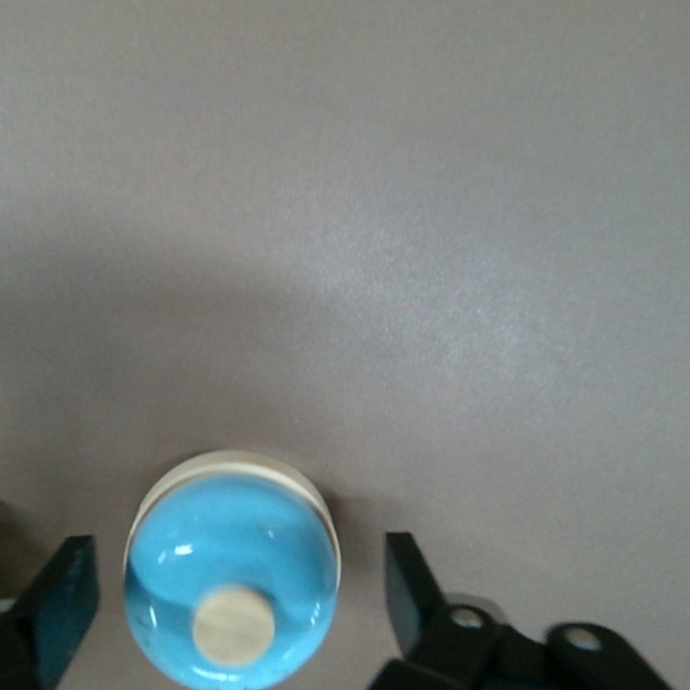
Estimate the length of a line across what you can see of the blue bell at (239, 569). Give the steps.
True size ≈ 5.7 cm
Opposite edges: (124, 569), (339, 569)
Size in pixels = 339 - 124 = 215 px
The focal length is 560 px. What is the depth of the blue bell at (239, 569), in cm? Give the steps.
Depth = focal length * true size / size in pixels = 560 * 5.7 / 215 = 14.8 cm
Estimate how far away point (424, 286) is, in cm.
16.8
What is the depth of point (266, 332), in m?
0.168
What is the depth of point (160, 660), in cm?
14.2
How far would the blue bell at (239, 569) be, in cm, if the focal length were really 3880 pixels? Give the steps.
Depth = focal length * true size / size in pixels = 3880 * 5.7 / 215 = 102.9 cm
